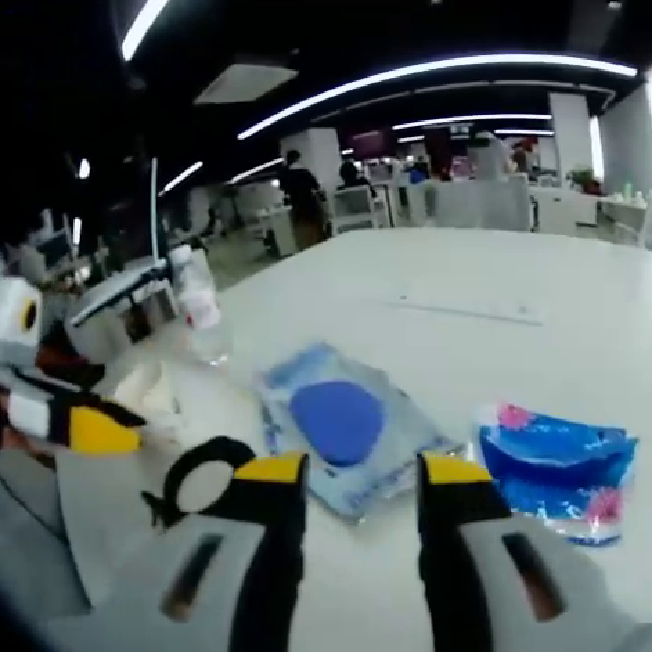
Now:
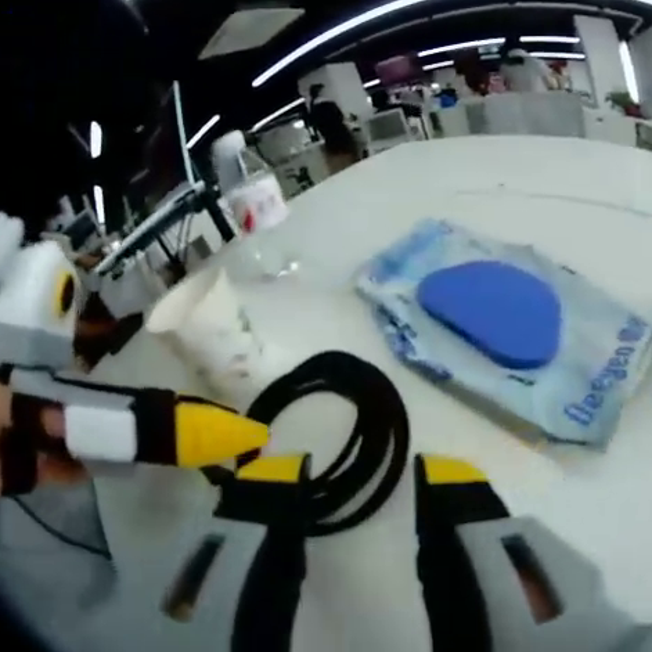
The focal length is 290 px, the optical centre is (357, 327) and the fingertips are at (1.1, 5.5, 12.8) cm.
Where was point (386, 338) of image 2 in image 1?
[264, 431]
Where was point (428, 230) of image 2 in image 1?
[313, 350]
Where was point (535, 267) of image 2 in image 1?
[377, 389]
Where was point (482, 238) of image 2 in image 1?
[350, 360]
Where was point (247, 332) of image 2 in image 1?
[178, 414]
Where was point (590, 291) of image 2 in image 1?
[413, 412]
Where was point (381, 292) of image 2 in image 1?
[268, 397]
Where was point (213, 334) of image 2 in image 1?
[156, 413]
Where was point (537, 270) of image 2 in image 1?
[379, 392]
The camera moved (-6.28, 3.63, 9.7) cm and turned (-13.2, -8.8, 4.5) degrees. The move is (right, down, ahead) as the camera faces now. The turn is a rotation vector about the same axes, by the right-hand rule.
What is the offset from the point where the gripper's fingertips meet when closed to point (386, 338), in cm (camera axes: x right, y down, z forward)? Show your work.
Match in image 1: (264, 431)
Lens distortion: too large to triangulate
Depth ≈ 19.4 cm
Right of the camera = (x - centre x) × depth / focal length = (386 - 357) × 19.4 / 290 = 1.9 cm
Down from the camera = (y - centre y) × depth / focal length = (338 - 327) × 19.4 / 290 = 0.7 cm
From the fingertips = (right, down, depth) - fingertips = (1.9, 0.7, 19.4) - (1.1, 5.5, 12.8) = (0.8, -4.8, 6.6) cm
If I closed now, would that point be between the fingertips? no
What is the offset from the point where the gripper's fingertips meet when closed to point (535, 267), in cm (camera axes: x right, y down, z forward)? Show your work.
Match in image 1: (377, 389)
Lens distortion: too large to triangulate
Depth ≈ 17.7 cm
Right of the camera ≈ 12.7 cm
Down from the camera ≈ -4.3 cm
From the fingertips = (right, down, depth) - fingertips = (12.7, -4.3, 17.7) - (1.1, 5.5, 12.8) = (11.6, -9.8, 4.9) cm
If I closed now, would that point be between the fingertips? no
